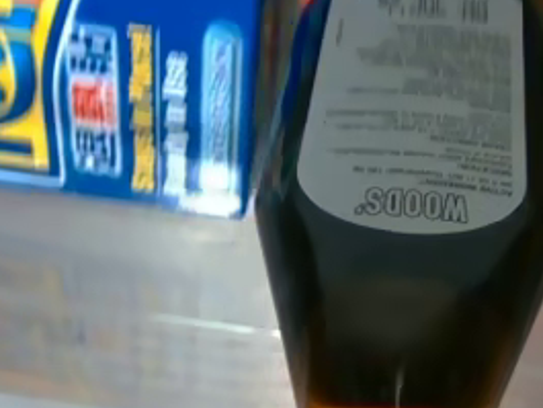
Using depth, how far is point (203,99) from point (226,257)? 2.7 in.
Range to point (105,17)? 6.7 in.
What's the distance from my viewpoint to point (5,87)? 7.2 in.
